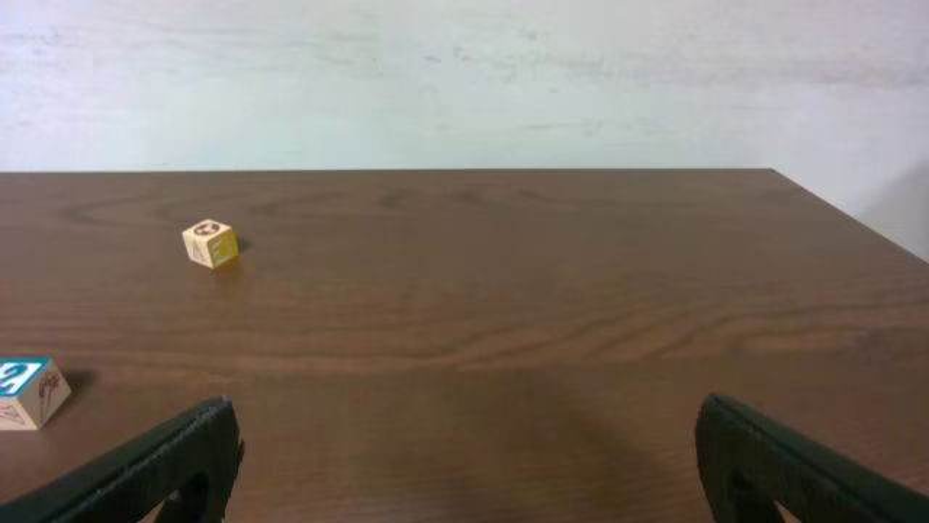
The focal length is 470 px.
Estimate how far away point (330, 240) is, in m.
0.466
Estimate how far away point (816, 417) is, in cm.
31.2
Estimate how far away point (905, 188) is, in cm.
73.4
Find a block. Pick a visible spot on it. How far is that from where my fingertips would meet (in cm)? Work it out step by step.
Where the fingertips would meet: pixel (459, 432), depth ≈ 9.5 cm
Block: pixel (34, 385), depth ≈ 27.3 cm
Ahead = object depth − fingertip depth = 27.3 − 9.5 = 17.8 cm
Right of the fingertips ≈ -24.9 cm
Down from the fingertips ≈ 3.9 cm
Distance = √(ahead² + right² + down²) = √(17.8² + (-24.9)² + 3.9²) = 30.9 cm
